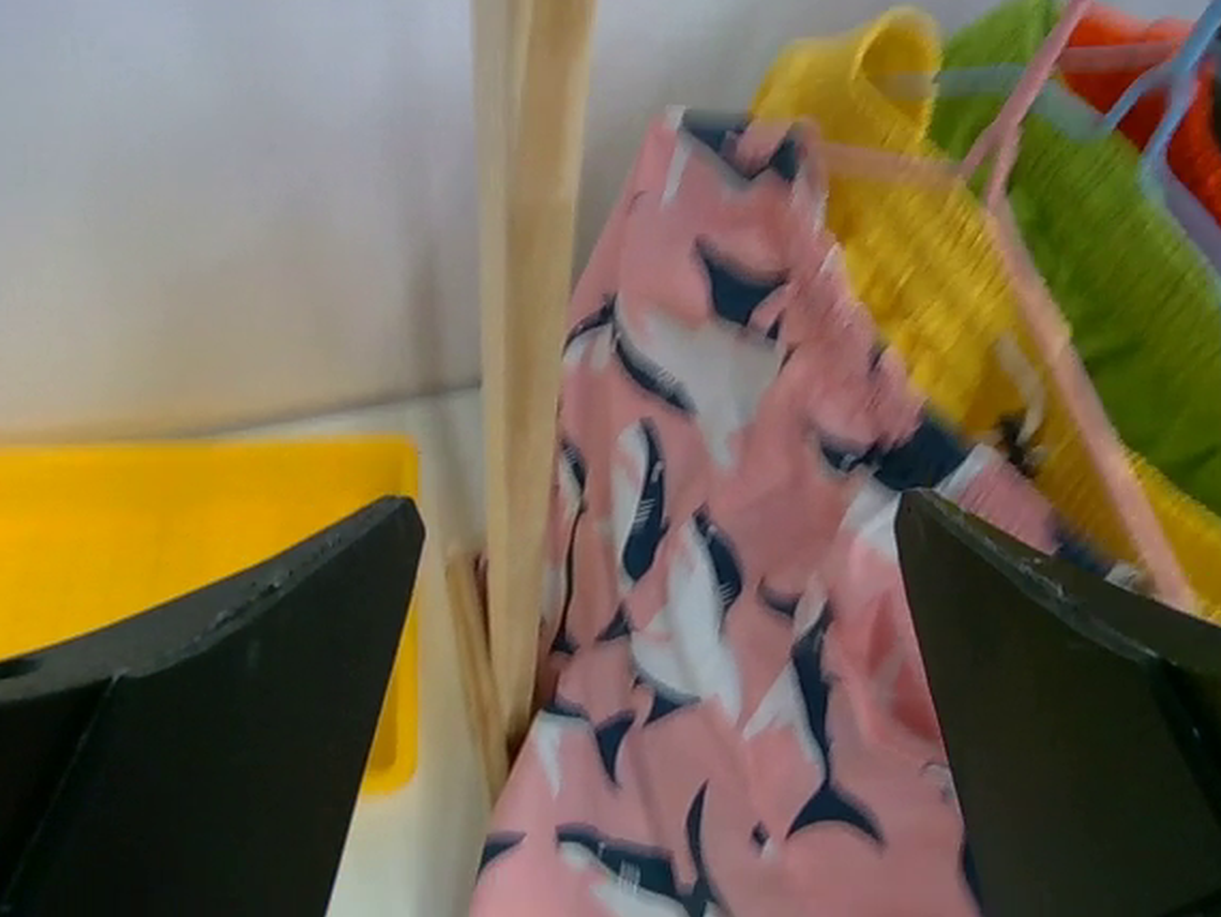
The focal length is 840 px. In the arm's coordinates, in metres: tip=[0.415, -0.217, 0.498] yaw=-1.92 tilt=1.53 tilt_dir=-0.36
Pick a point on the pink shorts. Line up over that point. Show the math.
Pink shorts: pixel (722, 534)
Where the gripper would land: (539, 867)
Gap right in the picture ≈ 0.063 m
Gap up in the picture ≈ 0.103 m
Picture right, in the arm's axes = (cos(yaw), sin(yaw)) = (cos(-1.92), sin(-1.92)) = (-0.342, -0.940)
Picture up, in the arm's axes = (-sin(yaw), cos(yaw)) = (0.940, -0.342)
Move = gap right · picture right + gap up · picture up = 0.063 · (-0.342, -0.940) + 0.103 · (0.940, -0.342) = (0.075, -0.094) m
Goal = tip + move = (0.415, -0.217) + (0.075, -0.094) = (0.490, -0.311) m
Distance to move = √(0.075² + (-0.094)²) = 0.120 m
Lined up already (within 0.02 m)? 0.120 ≥ 0.02, so no
